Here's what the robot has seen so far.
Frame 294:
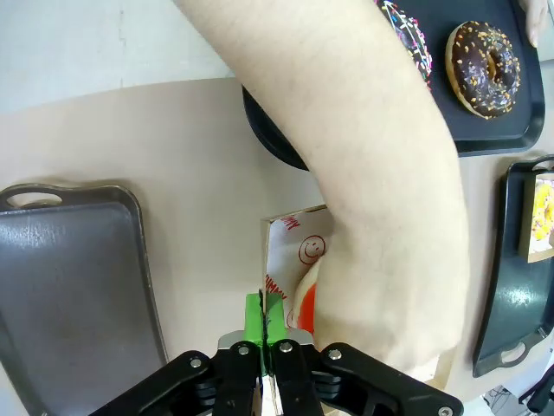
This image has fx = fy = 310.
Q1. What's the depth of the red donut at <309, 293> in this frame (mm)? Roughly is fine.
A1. 163 mm

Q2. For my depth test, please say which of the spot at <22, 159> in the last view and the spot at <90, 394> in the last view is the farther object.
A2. The spot at <90, 394> in the last view

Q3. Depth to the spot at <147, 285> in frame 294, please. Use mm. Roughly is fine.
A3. 324 mm

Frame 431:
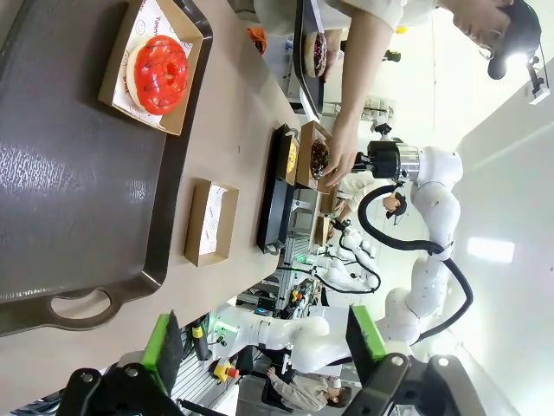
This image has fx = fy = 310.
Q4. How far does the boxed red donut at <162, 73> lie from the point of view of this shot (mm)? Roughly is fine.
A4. 305 mm

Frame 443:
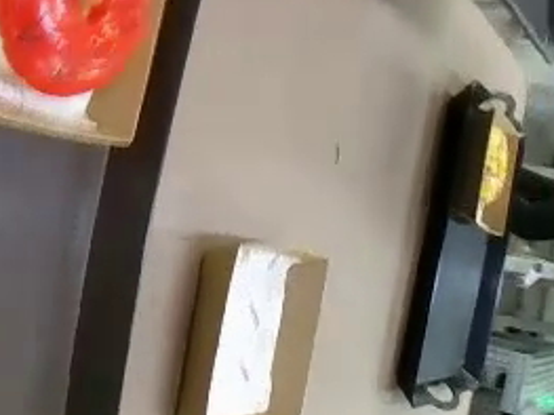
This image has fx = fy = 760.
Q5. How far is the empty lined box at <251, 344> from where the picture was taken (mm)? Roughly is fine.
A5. 574 mm

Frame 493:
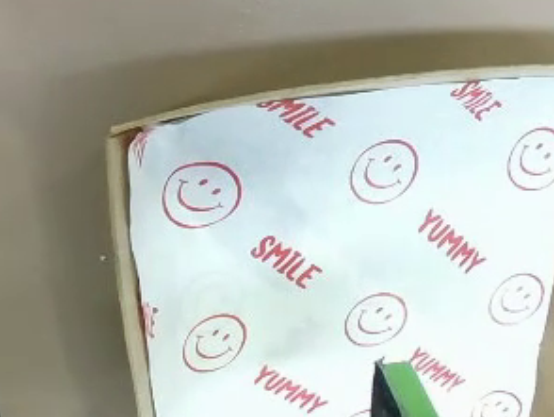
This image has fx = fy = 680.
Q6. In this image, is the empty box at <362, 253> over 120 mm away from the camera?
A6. Yep

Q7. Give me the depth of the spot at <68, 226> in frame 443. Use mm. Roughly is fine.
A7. 401 mm

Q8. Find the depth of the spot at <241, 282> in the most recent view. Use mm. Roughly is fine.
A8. 171 mm

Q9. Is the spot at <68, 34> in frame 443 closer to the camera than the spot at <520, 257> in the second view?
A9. Yep

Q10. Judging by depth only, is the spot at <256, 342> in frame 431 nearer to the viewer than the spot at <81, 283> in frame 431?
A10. Nope

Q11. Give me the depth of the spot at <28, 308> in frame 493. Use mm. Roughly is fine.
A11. 161 mm

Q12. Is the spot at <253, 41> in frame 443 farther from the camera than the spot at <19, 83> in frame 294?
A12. Yep

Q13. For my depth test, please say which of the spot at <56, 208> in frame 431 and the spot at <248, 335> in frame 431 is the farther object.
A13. The spot at <248, 335> in frame 431

